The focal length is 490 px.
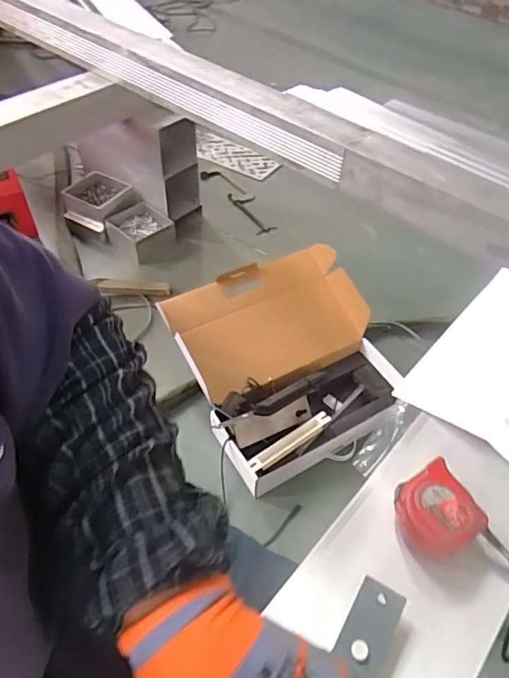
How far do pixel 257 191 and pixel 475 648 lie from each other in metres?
1.607

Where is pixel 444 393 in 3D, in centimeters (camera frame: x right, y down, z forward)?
(20.4, 5.8, 51.1)

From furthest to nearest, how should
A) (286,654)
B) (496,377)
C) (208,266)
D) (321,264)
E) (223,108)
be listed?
(208,266) > (321,264) > (223,108) > (496,377) > (286,654)

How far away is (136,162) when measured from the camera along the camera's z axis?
1513 millimetres

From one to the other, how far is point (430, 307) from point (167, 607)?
4.055 ft

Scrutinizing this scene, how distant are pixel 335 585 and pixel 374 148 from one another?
83.1 centimetres

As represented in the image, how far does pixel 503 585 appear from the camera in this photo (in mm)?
389

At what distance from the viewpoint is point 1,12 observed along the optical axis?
4.818 ft

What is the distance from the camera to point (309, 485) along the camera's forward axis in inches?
42.21

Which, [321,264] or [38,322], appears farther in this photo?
[321,264]

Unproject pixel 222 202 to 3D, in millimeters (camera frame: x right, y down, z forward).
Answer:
(-105, -474, 1744)

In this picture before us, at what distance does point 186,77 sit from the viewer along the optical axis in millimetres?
1134

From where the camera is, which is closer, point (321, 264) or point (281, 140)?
point (281, 140)

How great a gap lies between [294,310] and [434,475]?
839 mm

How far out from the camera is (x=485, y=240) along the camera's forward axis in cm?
89.1

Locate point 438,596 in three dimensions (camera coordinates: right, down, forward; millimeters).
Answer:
(150, 209, 384)

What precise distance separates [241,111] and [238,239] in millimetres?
571

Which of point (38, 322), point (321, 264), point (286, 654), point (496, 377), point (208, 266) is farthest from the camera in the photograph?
point (208, 266)

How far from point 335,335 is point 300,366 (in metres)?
0.121

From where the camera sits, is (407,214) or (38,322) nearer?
(38,322)

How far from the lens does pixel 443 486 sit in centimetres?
41.4

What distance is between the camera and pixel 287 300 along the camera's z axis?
123.1cm

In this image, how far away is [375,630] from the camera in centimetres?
35.2
